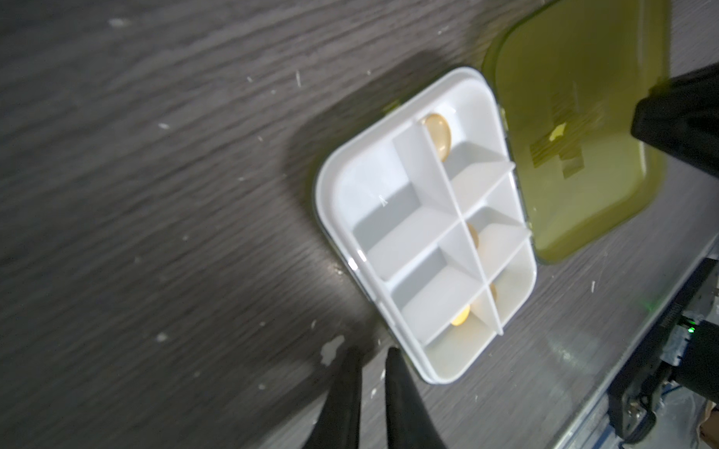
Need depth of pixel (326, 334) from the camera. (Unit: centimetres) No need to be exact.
9 centimetres.
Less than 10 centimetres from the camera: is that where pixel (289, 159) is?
Yes.
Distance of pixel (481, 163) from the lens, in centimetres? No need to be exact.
8 centimetres.
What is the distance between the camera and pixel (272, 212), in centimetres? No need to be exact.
7 centimetres.
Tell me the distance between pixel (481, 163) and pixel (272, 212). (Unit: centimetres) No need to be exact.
7 centimetres.
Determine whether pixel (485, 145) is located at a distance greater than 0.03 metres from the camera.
Yes.
